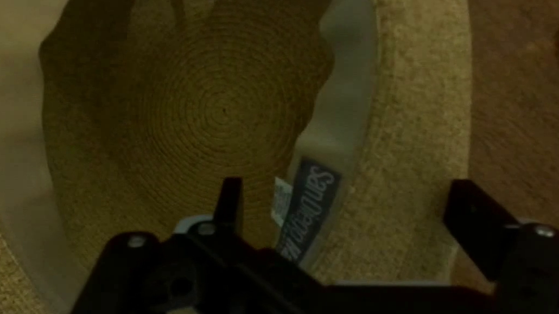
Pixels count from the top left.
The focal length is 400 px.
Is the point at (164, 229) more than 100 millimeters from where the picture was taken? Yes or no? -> yes
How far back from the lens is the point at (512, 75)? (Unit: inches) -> approximately 8.6 inches
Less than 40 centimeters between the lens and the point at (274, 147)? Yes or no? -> yes
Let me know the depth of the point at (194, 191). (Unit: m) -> approximately 0.255 meters
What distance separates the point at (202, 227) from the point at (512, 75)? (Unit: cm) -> approximately 19.1 centimeters
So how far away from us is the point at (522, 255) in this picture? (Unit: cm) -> approximately 10.0 centimeters
